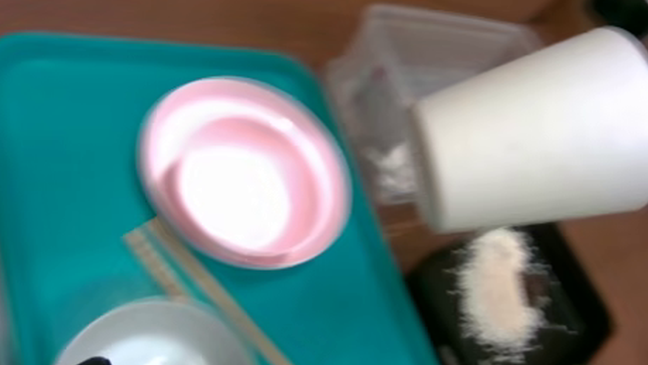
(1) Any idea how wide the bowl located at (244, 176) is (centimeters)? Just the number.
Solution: 18.8
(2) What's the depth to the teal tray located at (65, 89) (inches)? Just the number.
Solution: 14.0
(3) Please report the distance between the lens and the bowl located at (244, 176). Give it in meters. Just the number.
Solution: 0.404
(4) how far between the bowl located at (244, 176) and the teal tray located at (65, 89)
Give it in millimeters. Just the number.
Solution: 153
